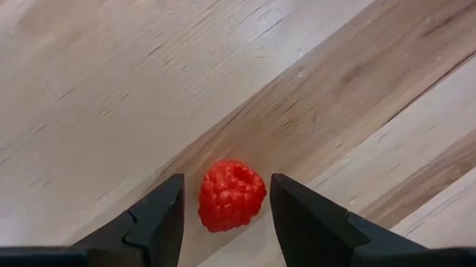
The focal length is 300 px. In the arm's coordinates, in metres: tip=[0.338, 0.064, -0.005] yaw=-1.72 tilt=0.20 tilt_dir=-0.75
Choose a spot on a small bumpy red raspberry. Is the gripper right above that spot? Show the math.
Small bumpy red raspberry: pixel (231, 195)
Going straight down, the gripper lands at: (233, 189)
Offset right in the picture ≈ -0.002 m
Offset up in the picture ≈ 0.000 m
Picture right, in the arm's axes = (cos(yaw), sin(yaw)) = (cos(-1.72), sin(-1.72)) = (-0.149, -0.989)
Picture up, in the arm's axes = (-sin(yaw), cos(yaw)) = (0.989, -0.149)
Move = offset right * picture right + offset up * picture up = -0.002 * (-0.149, -0.989) + 0.000 * (0.989, -0.149) = (0.000, 0.002) m
Target = tip + move = (0.338, 0.064) + (0.000, 0.002) = (0.338, 0.066) m
Length of the move = sqrt(0.000^2 + 0.002^2) = 0.002 m
Lined up (within 0.02 m)? 0.002 < 0.02, so yes
